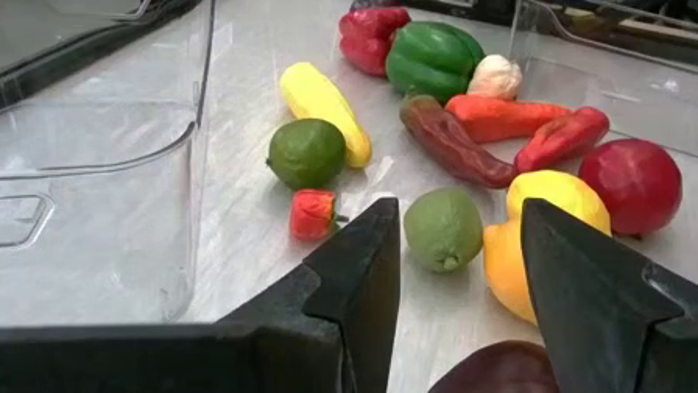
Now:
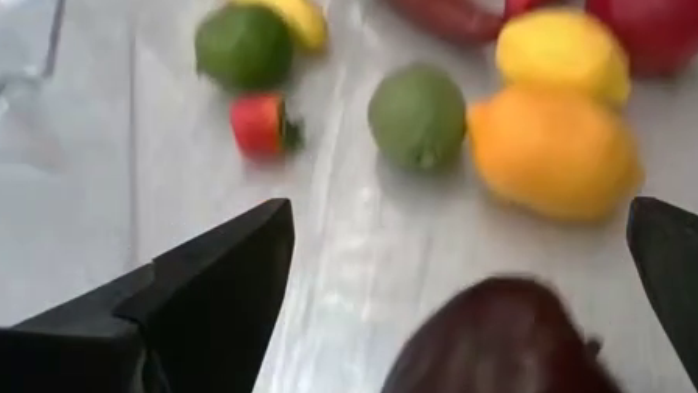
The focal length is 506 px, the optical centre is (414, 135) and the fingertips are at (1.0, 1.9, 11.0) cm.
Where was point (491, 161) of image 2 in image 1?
[498, 273]
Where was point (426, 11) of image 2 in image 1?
[454, 155]
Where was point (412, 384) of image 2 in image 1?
out of view
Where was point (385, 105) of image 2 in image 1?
[420, 215]
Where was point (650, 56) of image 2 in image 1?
[626, 220]
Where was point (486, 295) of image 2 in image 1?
[502, 350]
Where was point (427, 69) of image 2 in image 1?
[457, 193]
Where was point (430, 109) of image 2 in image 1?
[458, 222]
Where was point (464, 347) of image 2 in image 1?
[485, 383]
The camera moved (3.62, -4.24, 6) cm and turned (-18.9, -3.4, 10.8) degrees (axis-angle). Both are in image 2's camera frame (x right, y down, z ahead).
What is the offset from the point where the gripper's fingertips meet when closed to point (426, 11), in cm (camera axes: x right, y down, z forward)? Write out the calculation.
In image 1: (454, 155)
Lens distortion: small
Corrected for the turn = (454, 155) rotated by (18.9, 3.4, -10.8) degrees = (474, -27)
Shift in x = 474 − 426 = 48 px
Pixels from centre = 474 − 414 = 60 px
Depth = (focal length × move right − pixels from centre × move ahead) / shift = (506 × 3.62 − 60 × 6) / 48 = (1831.72 − 360) / 48 = 1471.72 / 48 = 30.7 cm
Right of the camera = (x − centre x) × depth / focal length = (426 − 414) × 30.7 / 506 = 0.7 cm
Down from the camera = (y − centre y) × depth / focal length = (11 − 135) × 30.7 / 506 = -7.5 cm
Offset = (right, down, depth) − fingertips = (0.7, -7.5, 30.7) − (1.0, 1.9, 11.0) = (-0.3, -9.4, 19.7) cm
Between the fingers? no
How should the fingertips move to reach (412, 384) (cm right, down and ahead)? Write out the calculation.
In image 1: out of view, so can't triangulate
Depth ≈ 15.3 cm
Right of the camera = (x − centre x) × depth / focal length = (412 − 414) × 15.3 / 506 = -0.1 cm
Down from the camera = (y − centre y) × depth / focal length = (384 − 135) × 15.3 / 506 = 7.5 cm
Offset = (right, down, depth) − fingertips = (-0.1, 7.5, 15.3) − (1.0, 1.9, 11.0) = (-1.1, 5.6, 4.3) cm
Between the fingers? no
